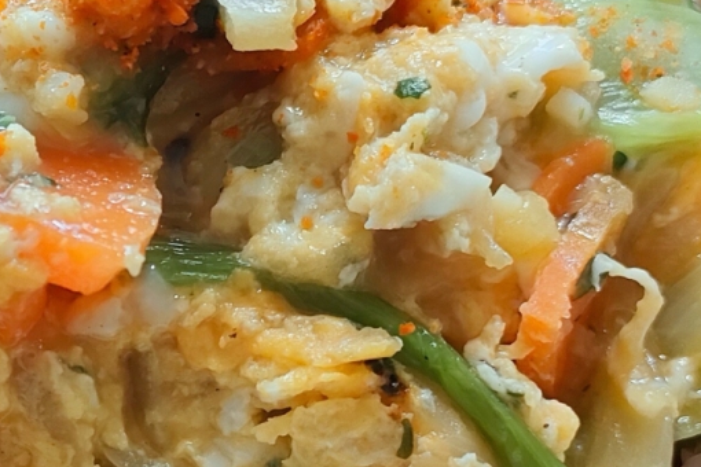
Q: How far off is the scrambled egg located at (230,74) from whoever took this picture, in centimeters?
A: 17.9 centimeters.
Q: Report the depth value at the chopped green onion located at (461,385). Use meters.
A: 0.168 meters.
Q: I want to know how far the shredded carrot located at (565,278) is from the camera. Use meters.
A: 0.174 meters.
